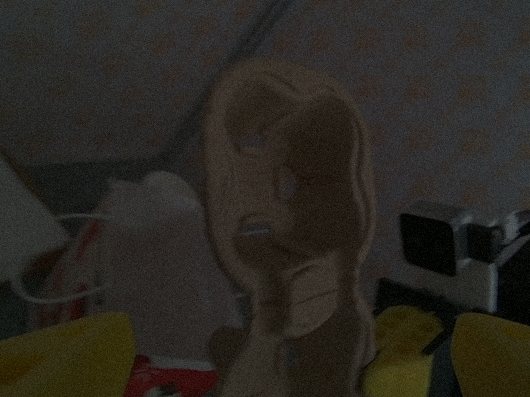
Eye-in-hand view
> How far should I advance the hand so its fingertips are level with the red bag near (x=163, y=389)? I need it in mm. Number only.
166
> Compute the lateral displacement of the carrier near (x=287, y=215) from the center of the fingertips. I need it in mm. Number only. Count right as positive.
-3
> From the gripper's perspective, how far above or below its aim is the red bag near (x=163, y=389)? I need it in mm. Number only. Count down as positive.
248
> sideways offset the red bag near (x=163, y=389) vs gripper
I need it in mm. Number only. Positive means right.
-117
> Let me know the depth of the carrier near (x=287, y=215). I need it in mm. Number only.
222
